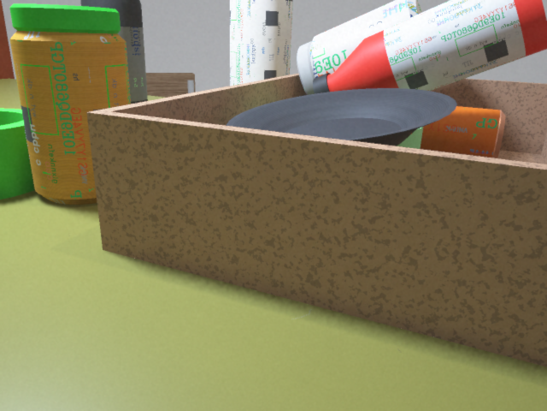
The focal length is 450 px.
Between the jar located at (65, 86) and the plate located at (351, 114), the one that comes first in depth is the jar.
The camera is separated from the bottle located at (443, 46) by 0.321 m.
The distance between the camera and the surface at (138, 215) comes out to 0.227 m.
Measured from the camera, the surface at (155, 259) is 0.232 m away.
The camera sees the surface at (14, 175) at a depth of 0.314 m.
distance from the jar located at (65, 86) to the plate located at (351, 114) is roughly 0.190 m
